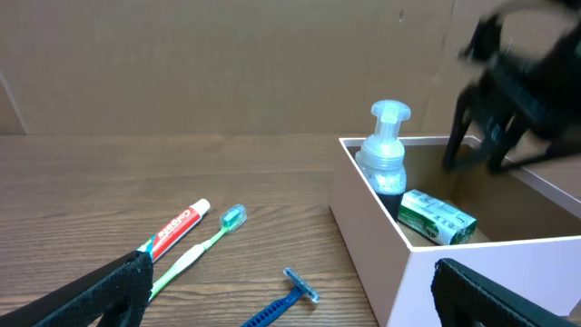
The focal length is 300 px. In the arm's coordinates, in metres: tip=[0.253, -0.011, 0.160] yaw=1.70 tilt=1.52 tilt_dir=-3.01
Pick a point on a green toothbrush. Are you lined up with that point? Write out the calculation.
Green toothbrush: at (232, 219)
Spot straight below the gripper: below the image
Error right in the image ≈ -0.064 m
Error up in the image ≈ 0.209 m
Image right, in the arm's axes = (cos(yaw), sin(yaw)) = (cos(1.70), sin(1.70)) = (-0.129, 0.992)
Image up, in the arm's axes = (-sin(yaw), cos(yaw)) = (-0.992, -0.129)
Move = error right * image right + error up * image up = -0.064 * (-0.129, 0.992) + 0.209 * (-0.992, -0.129) = (-0.199, -0.090) m
Target = tip + move = (0.253, -0.011) + (-0.199, -0.090) = (0.054, -0.101) m
Distance to move = sqrt((-0.199)^2 + (-0.090)^2) = 0.218 m
Lined up (within 0.02 m)? 0.218 >= 0.02, so no
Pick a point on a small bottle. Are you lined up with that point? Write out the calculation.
Small bottle: at (379, 155)
Spot straight below the gripper: below the image
Error right in the image ≈ 0.085 m
Error up in the image ≈ 0.182 m
Image right, in the arm's axes = (cos(yaw), sin(yaw)) = (cos(1.70), sin(1.70)) = (-0.129, 0.992)
Image up, in the arm's axes = (-sin(yaw), cos(yaw)) = (-0.992, -0.129)
Move = error right * image right + error up * image up = 0.085 * (-0.129, 0.992) + 0.182 * (-0.992, -0.129) = (-0.192, 0.061) m
Target = tip + move = (0.253, -0.011) + (-0.192, 0.061) = (0.061, 0.050) m
Distance to move = sqrt((-0.192)^2 + 0.061^2) = 0.201 m
Lined up (within 0.02 m)? 0.201 >= 0.02, so no
